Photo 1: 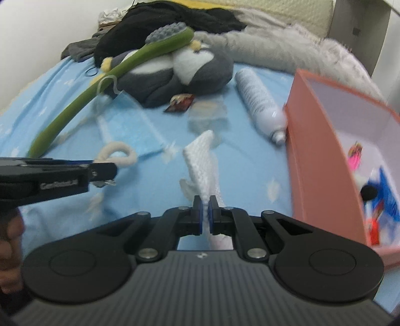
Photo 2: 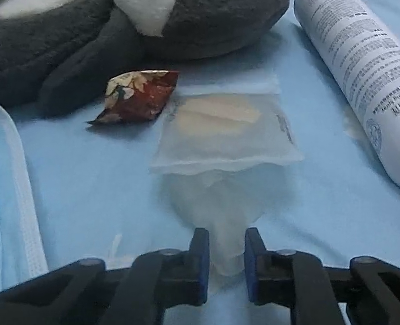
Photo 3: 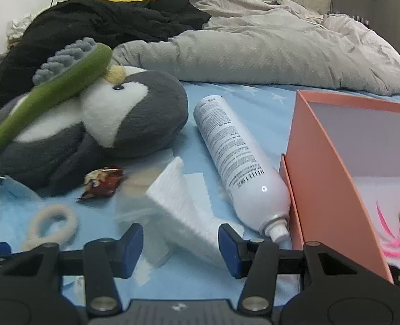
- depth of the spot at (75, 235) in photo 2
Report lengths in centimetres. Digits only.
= 18.2
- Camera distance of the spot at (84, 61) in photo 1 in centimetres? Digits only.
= 61.1
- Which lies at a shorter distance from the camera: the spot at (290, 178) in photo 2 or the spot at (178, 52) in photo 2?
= spot at (290, 178) in photo 2
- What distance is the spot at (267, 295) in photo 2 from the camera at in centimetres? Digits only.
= 9.7
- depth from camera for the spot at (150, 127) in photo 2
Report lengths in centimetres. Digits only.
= 23.6
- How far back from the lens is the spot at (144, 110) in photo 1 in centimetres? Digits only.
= 36.7
